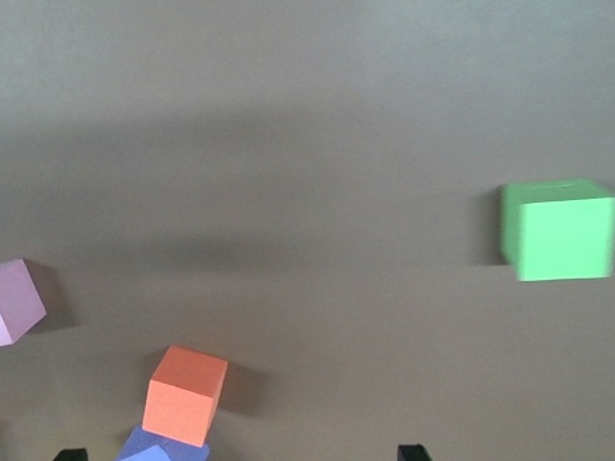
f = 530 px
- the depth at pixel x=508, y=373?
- 48.4 cm
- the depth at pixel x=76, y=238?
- 48.4 cm
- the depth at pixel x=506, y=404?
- 49.4 cm
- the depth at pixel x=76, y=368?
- 53.0 cm
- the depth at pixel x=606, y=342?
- 46.6 cm
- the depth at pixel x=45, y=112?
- 45.0 cm
